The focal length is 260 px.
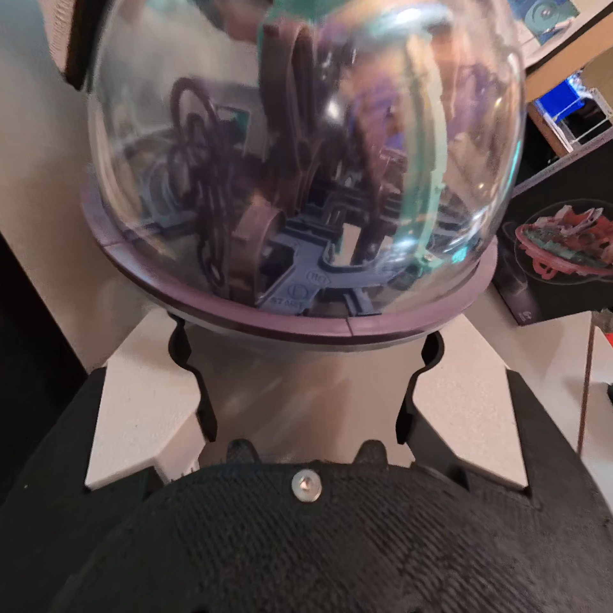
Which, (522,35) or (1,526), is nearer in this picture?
(1,526)

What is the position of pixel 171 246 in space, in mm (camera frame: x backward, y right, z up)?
(-63, -33, 15)

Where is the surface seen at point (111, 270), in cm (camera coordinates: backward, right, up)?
(-14.1, -10.7, 2.0)

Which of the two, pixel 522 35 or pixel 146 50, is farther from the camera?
pixel 522 35

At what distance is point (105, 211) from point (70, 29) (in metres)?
0.04

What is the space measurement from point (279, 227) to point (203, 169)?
21 millimetres

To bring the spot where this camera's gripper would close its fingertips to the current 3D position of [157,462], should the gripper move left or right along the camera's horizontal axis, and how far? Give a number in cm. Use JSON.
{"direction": "left", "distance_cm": 3.4}

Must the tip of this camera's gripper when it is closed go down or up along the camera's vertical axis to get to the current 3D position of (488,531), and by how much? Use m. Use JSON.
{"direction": "down", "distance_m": 0.053}

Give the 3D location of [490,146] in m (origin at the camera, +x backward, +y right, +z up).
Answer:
(-0.062, 0.045, 0.039)

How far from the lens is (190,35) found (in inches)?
2.00

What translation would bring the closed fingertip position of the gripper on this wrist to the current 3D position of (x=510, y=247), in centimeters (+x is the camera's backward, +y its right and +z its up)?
(-18.4, 26.7, 6.2)

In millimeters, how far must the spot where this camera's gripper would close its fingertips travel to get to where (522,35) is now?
467

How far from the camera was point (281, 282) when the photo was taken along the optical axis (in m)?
0.06

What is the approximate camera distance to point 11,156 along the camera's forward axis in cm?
13.6

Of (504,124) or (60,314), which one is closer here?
(504,124)

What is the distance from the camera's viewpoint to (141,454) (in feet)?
0.19

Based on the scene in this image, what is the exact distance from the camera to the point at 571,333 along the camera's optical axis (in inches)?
17.84

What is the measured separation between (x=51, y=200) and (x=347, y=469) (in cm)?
19.1

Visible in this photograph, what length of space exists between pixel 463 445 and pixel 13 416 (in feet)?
0.65

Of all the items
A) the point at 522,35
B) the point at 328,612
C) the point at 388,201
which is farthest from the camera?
the point at 522,35

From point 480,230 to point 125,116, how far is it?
9.8cm

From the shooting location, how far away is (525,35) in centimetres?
32.8

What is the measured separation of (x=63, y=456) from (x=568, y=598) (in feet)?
0.32

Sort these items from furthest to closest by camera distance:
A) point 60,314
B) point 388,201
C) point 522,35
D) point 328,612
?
point 522,35, point 60,314, point 388,201, point 328,612

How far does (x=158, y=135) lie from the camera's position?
64 mm

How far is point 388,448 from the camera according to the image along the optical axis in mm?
190

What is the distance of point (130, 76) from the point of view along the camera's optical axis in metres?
0.06
